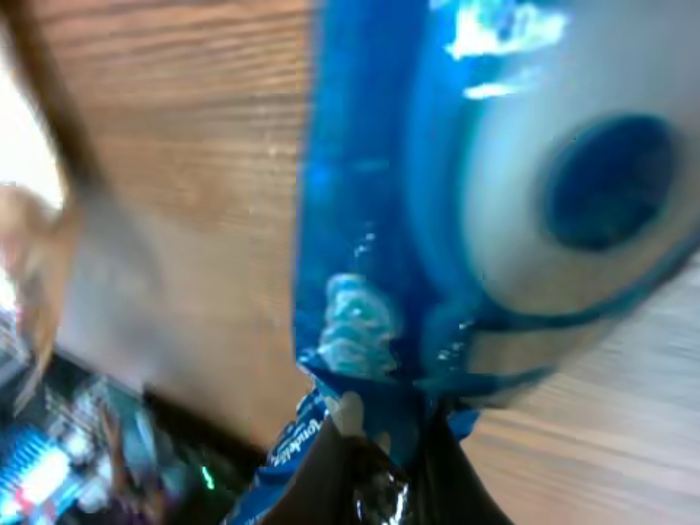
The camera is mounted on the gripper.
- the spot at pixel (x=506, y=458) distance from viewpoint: 15.6 cm
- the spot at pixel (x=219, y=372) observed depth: 28.9 cm
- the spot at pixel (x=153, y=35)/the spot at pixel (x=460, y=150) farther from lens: The spot at pixel (x=153, y=35)
